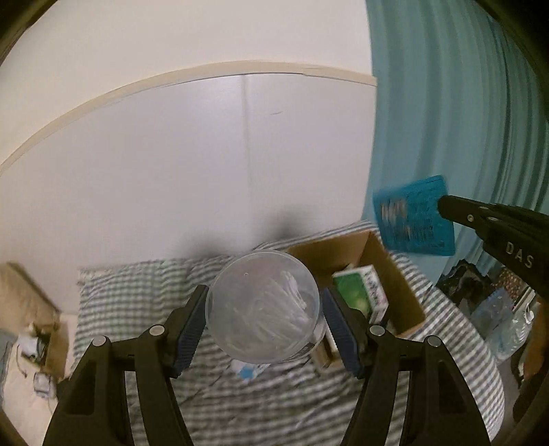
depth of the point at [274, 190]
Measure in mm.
Around 474 mm.

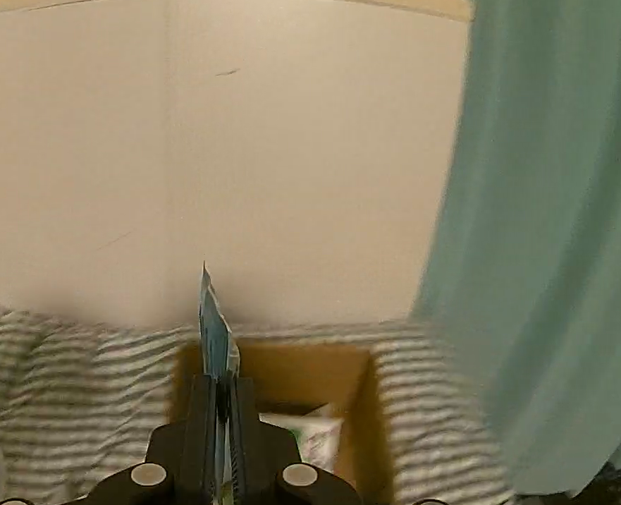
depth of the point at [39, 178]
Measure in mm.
Around 427 mm.

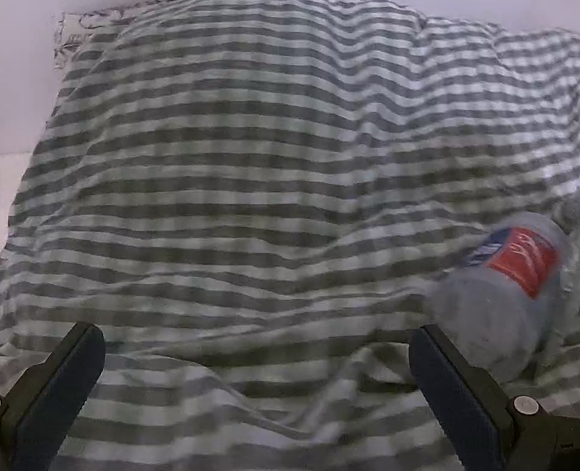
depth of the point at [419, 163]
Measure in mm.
Around 246 mm.

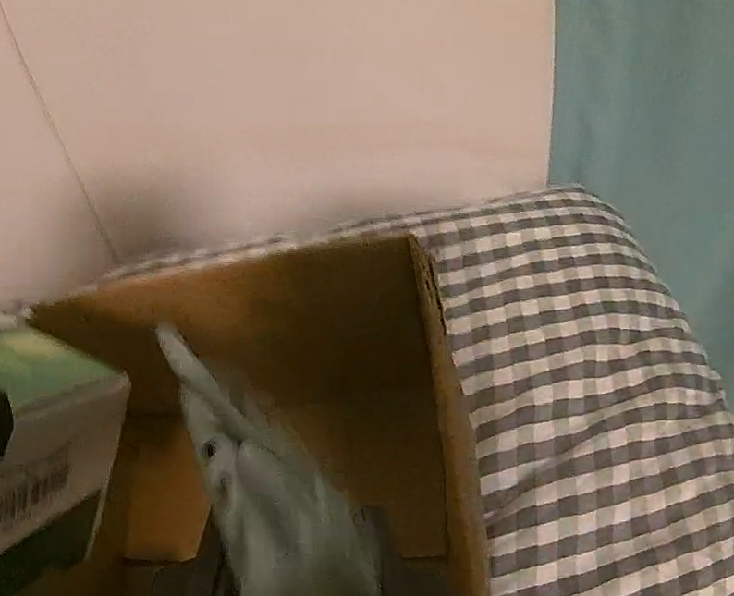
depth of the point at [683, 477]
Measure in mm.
Around 238 mm.

